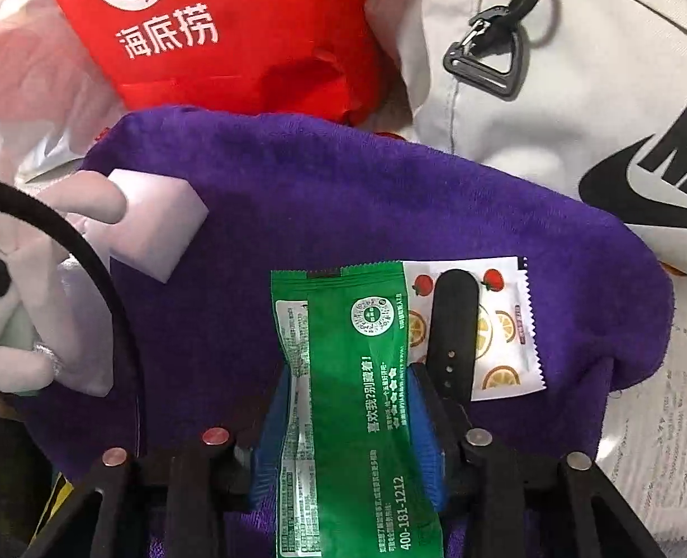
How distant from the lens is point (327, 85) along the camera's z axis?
0.165 meters

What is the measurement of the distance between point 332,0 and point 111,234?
16.3 cm

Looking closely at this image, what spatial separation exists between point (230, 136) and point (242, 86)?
0.105 ft

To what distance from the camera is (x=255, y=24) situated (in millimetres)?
133

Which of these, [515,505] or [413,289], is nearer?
[515,505]

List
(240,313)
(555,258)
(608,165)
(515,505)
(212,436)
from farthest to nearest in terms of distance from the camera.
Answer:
1. (240,313)
2. (555,258)
3. (608,165)
4. (212,436)
5. (515,505)

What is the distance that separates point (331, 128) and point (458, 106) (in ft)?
0.206

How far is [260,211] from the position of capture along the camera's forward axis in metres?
0.183

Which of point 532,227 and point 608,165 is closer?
point 608,165

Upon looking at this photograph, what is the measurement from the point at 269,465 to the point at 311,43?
175 millimetres

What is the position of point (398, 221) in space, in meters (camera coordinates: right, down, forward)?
(0.027, -0.028, 0.165)

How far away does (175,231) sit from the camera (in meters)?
0.165

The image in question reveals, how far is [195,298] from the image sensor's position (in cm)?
16.7

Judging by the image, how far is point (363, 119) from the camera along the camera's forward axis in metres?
0.194

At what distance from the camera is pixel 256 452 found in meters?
0.073

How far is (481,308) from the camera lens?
0.142 metres

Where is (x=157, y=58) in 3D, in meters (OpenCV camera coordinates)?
(-0.123, -0.146, 0.169)
